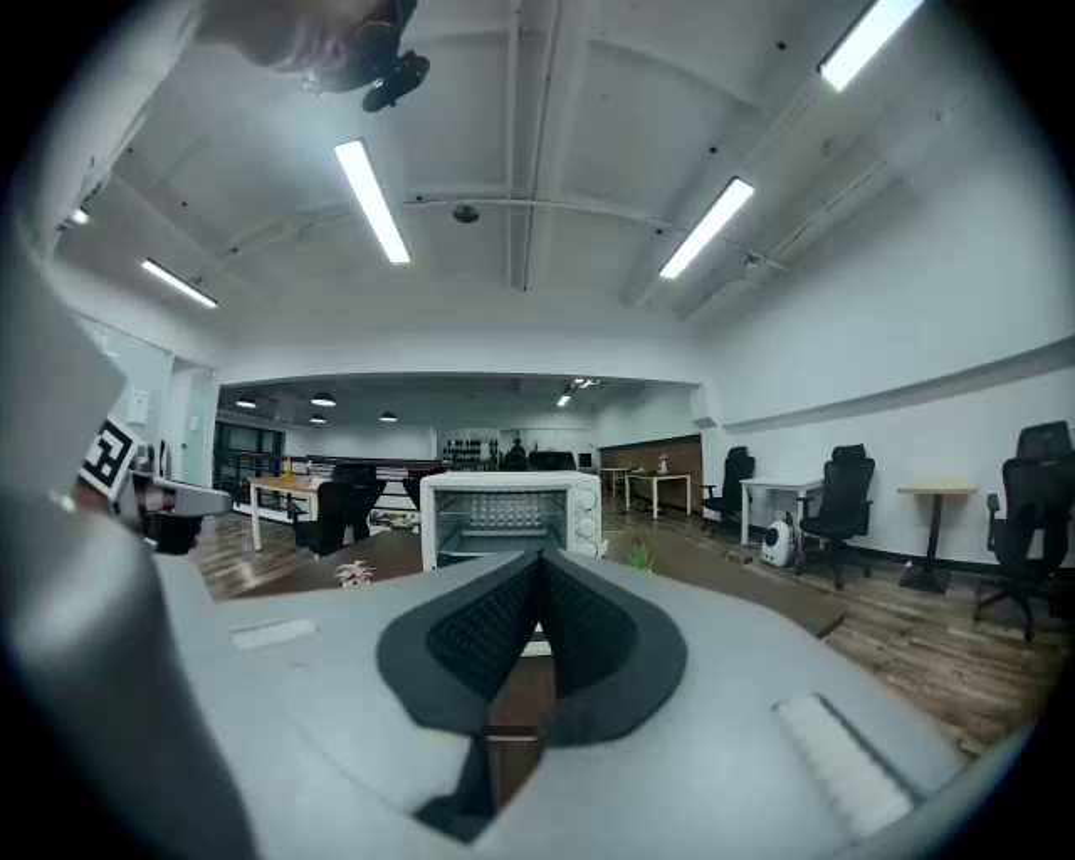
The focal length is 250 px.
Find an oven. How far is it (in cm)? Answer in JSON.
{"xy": [504, 513], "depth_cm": 78.2}
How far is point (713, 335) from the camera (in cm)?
313.8
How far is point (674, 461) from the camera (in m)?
4.319
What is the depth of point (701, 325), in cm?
333.6
